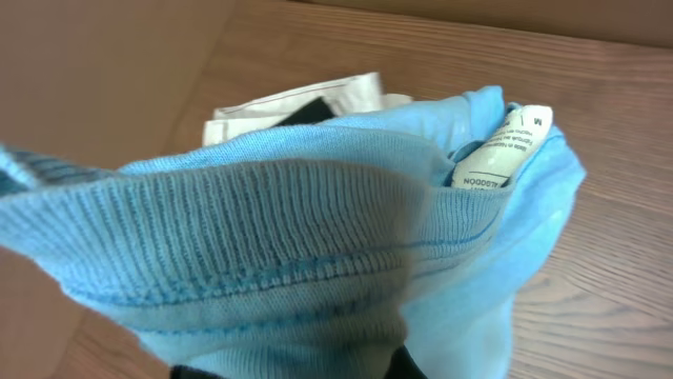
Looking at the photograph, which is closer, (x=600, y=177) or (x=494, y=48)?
(x=600, y=177)

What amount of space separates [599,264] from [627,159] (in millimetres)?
105

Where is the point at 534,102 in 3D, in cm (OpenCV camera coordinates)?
(20.9, -9.3, 36.1)

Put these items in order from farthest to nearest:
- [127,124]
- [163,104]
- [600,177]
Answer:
[163,104] → [127,124] → [600,177]

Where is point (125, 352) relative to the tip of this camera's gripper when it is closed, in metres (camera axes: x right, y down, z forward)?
(-0.274, 0.175, 0.343)

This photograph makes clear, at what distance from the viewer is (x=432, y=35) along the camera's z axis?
418 millimetres

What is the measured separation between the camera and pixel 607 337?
0.291 metres

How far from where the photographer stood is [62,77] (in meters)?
0.375

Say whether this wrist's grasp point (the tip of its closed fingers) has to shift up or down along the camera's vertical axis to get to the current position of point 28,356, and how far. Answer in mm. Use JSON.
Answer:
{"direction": "down", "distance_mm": 179}

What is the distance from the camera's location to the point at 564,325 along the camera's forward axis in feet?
0.993

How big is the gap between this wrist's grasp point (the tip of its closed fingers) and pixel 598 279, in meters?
0.318

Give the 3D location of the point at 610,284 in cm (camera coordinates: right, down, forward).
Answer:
(24.2, 8.4, 30.0)

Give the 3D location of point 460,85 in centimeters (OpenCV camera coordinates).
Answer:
(14.0, -12.0, 39.1)

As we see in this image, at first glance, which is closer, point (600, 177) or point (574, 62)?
point (600, 177)

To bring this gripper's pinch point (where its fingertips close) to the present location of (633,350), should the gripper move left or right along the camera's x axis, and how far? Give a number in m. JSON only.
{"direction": "right", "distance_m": 0.249}

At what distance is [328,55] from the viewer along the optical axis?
45.8 cm

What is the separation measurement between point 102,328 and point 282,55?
1.474 feet

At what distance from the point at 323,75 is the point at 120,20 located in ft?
0.826

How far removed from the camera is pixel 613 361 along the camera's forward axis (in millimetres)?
286

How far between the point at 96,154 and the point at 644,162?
60.4 centimetres

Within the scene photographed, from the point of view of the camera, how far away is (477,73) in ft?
1.273

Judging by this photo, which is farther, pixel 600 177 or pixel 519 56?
pixel 519 56

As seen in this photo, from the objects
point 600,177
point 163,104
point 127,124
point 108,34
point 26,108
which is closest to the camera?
point 600,177

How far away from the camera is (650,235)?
0.301 m

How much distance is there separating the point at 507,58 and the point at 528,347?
0.989 feet

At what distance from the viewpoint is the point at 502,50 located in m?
0.387

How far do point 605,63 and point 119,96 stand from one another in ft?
1.844
